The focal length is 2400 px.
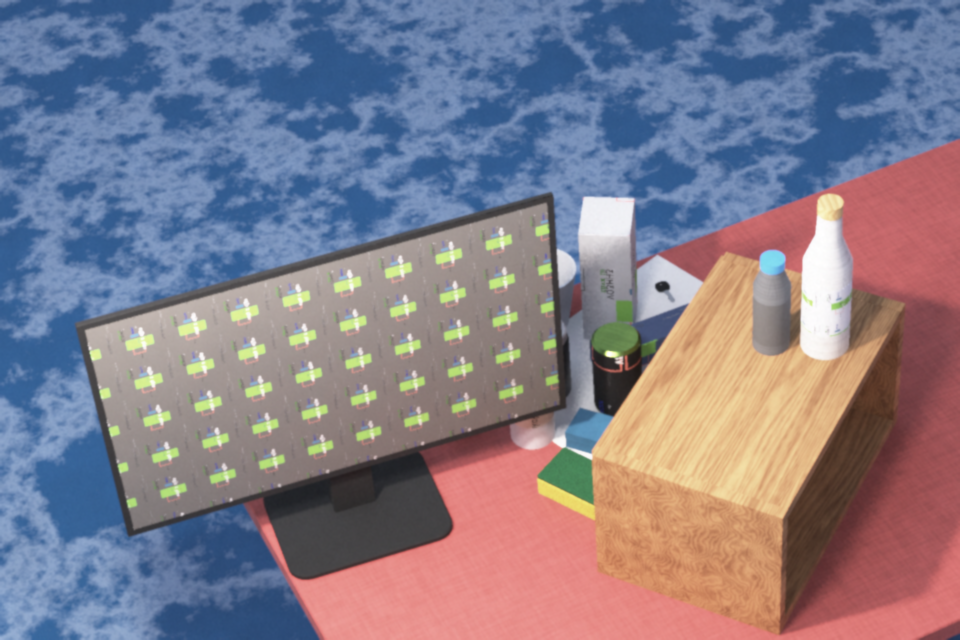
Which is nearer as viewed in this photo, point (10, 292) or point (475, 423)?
point (475, 423)

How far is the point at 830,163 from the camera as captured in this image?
4.558 meters

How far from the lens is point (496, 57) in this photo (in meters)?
4.874

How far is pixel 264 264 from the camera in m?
4.455

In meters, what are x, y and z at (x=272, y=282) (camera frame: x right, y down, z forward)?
(-0.243, -0.044, 2.811)

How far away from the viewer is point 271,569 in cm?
390.3

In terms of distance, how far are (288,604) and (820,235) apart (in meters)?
1.340

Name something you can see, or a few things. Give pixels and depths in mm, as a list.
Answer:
- monitor [332,383]: 2948 mm

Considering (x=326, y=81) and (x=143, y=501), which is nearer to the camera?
(x=143, y=501)

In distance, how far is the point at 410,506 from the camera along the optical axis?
10.214 feet

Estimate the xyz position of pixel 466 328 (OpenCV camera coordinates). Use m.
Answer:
(-0.017, 0.011, 2.964)

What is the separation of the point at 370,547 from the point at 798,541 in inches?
21.39

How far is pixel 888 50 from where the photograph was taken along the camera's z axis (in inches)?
189.10

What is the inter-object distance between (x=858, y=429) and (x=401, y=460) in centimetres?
60.4

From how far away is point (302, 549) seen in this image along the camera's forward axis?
307.1 cm

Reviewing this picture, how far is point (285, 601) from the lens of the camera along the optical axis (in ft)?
12.635

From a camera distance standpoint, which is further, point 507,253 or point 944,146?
point 944,146

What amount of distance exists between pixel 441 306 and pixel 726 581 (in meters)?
0.481
